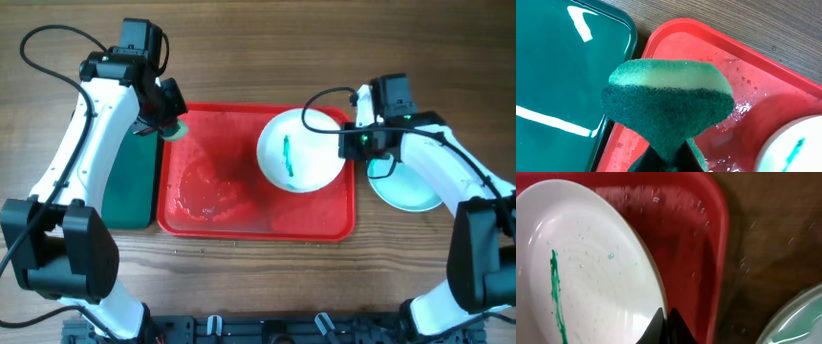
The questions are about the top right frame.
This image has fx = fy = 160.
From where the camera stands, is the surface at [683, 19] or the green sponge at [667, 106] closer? green sponge at [667, 106]
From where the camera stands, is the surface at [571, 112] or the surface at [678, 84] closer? surface at [678, 84]
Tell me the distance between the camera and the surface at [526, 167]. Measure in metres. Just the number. 0.221
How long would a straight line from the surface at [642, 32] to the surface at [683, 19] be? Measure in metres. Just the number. 0.053
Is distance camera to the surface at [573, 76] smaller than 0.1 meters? nope
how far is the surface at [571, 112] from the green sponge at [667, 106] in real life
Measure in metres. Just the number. 0.194
